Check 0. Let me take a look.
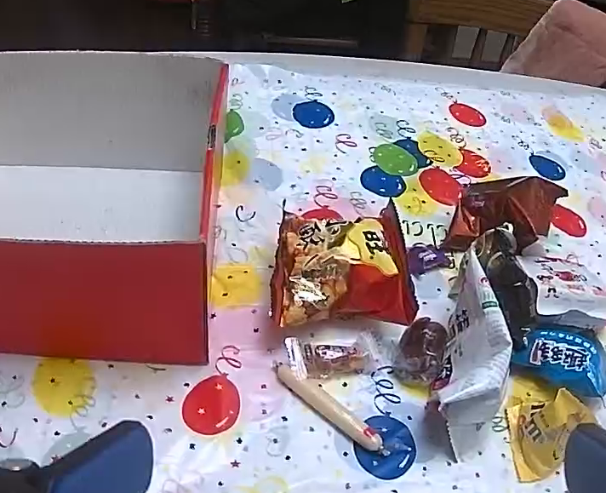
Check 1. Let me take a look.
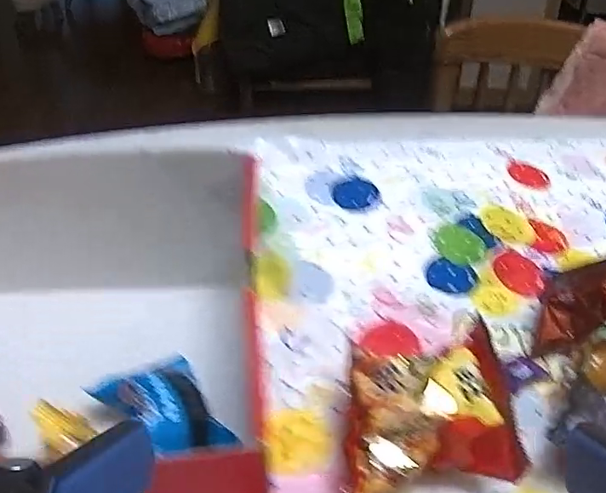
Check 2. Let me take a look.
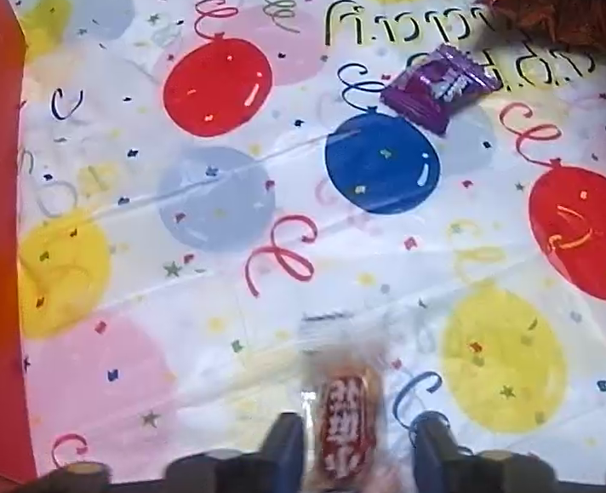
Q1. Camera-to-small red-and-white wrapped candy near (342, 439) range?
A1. 5.9 inches

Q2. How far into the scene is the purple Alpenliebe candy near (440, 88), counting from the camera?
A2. 8.4 inches

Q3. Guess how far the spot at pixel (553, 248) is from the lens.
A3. 7.4 inches

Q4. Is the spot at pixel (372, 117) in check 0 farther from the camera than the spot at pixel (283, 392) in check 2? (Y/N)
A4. Y

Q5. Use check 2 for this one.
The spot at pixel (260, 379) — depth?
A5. 6.8 inches

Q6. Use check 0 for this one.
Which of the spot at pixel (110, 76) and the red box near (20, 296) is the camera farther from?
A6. the spot at pixel (110, 76)

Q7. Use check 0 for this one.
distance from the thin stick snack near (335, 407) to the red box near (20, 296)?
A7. 7.6 inches

